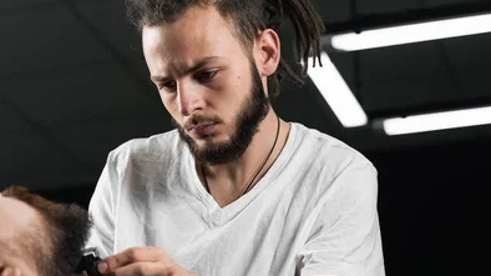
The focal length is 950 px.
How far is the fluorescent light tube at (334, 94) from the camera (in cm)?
372.9
